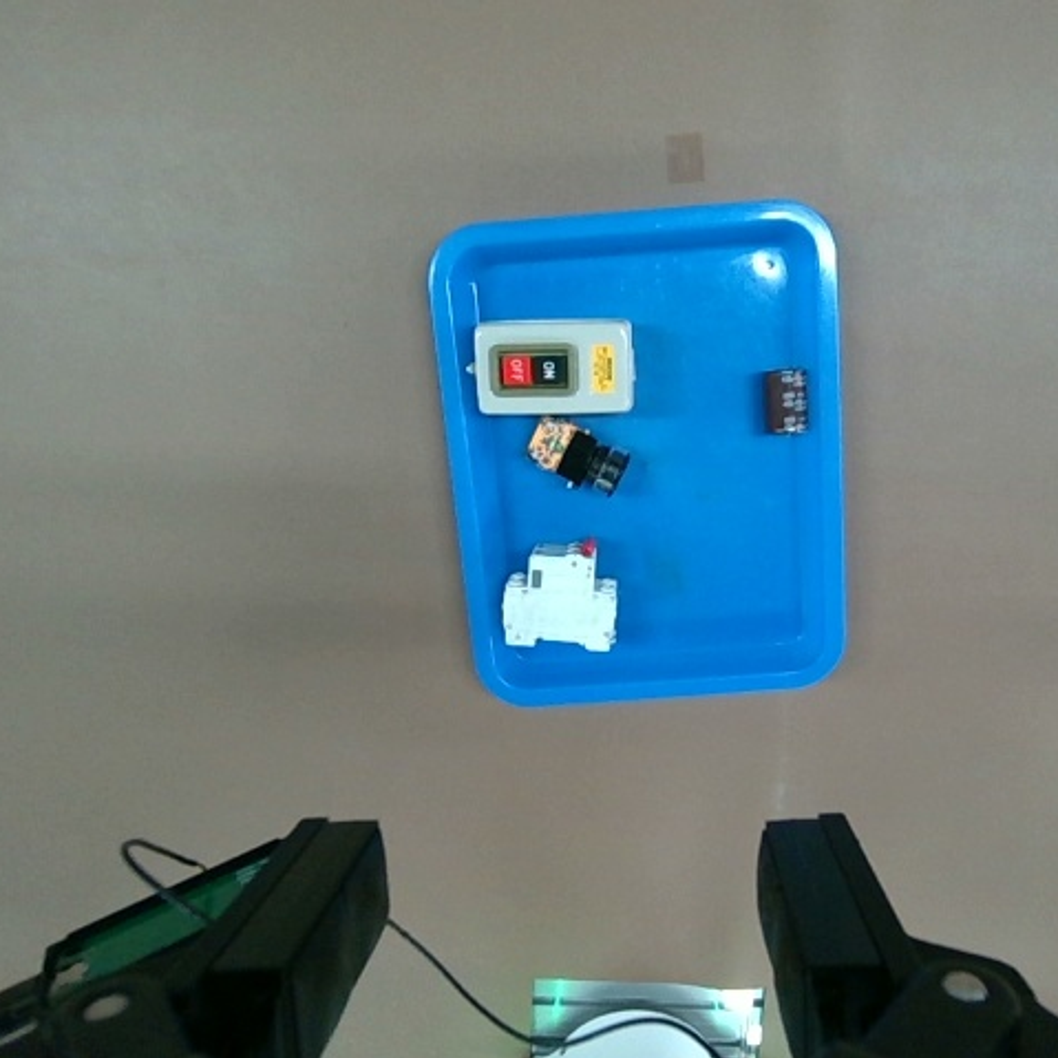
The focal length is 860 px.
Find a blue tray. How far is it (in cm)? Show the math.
Position in the image: (716, 531)
Edges: (627, 214), (663, 694)
Size in the image = sqrt((663 - 627)^2 + (694 - 214)^2) = 481 px
True size: about 32.9 cm
Depth = focal length * true size / size in the image = 860 * 32.9 / 481 = 58.8 cm
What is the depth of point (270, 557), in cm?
62.5
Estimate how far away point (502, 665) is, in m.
0.614
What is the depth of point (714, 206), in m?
0.545
